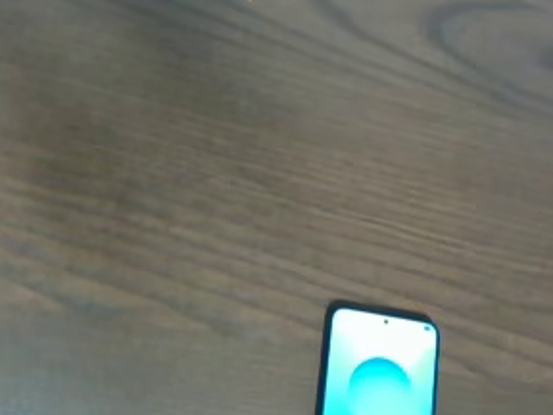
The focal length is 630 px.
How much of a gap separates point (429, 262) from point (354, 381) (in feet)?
0.325

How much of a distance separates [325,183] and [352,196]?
20mm

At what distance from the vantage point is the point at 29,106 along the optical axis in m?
0.362

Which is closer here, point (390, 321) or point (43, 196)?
point (43, 196)

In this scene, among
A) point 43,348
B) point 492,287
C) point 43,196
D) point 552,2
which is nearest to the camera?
point 43,348

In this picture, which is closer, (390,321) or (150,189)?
(150,189)

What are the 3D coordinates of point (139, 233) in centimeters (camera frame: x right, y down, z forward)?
(-8.3, 1.6, 36.8)

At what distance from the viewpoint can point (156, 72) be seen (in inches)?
15.67

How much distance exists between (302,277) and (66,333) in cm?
15.0

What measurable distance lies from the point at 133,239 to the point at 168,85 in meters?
0.103

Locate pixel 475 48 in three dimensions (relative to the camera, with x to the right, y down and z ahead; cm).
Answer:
(14.3, -11.5, 49.6)

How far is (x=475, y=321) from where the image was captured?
17.22 inches

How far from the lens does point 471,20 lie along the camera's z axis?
1.646 feet

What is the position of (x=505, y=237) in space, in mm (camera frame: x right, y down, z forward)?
(156, 22, 464)

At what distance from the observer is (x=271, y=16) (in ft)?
1.443

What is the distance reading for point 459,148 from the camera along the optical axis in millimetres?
468

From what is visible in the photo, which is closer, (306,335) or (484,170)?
(306,335)

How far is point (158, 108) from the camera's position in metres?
0.392

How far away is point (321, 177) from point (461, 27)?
0.171 meters

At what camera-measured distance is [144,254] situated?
14.41 inches

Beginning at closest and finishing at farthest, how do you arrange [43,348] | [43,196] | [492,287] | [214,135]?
1. [43,348]
2. [43,196]
3. [214,135]
4. [492,287]

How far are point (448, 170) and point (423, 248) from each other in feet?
0.204

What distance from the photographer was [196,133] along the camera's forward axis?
1.305ft
